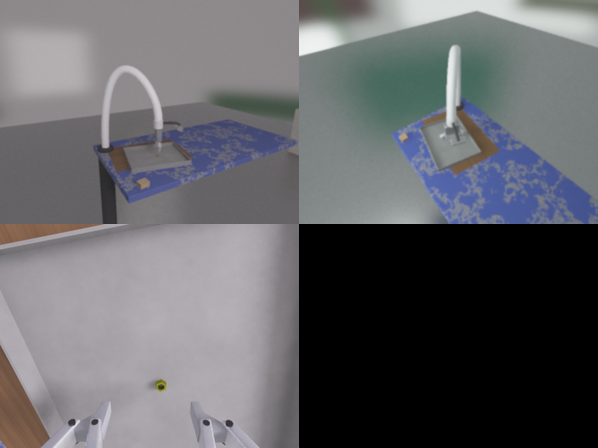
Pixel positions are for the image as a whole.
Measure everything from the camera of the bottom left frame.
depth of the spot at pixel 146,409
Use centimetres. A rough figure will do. I'd estimate 19 cm.
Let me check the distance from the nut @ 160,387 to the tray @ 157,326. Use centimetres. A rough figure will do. ~6 cm
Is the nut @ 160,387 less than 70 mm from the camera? no
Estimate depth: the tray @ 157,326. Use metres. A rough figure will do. The camera is 0.15 m from the tray @ 157,326.
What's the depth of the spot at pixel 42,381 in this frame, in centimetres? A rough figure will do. 17 cm, roughly.
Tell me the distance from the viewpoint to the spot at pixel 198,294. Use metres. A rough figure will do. I'd say 0.14 m.
